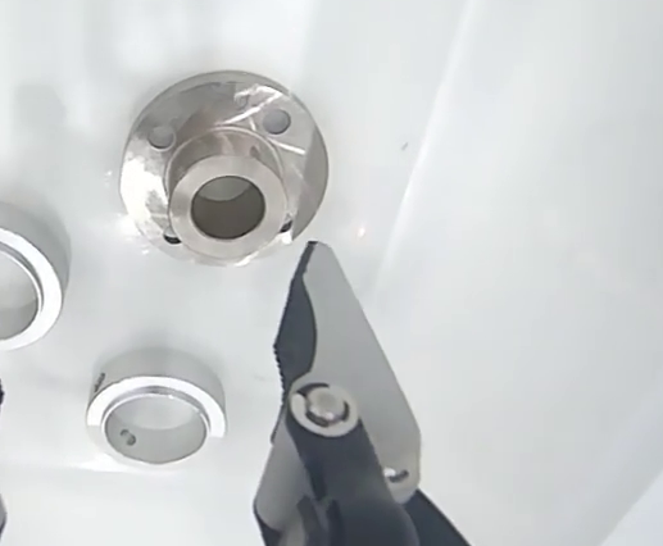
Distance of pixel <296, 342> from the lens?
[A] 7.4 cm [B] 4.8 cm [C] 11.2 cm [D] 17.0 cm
C
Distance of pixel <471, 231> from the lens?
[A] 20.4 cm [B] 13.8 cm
A
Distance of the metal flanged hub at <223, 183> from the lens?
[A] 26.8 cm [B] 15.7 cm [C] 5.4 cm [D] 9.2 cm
B
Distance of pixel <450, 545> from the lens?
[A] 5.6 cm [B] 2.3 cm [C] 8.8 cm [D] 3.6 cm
C
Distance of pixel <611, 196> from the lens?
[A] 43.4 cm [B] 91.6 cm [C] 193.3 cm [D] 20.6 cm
D
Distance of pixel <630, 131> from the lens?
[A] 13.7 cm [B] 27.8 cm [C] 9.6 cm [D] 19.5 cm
D
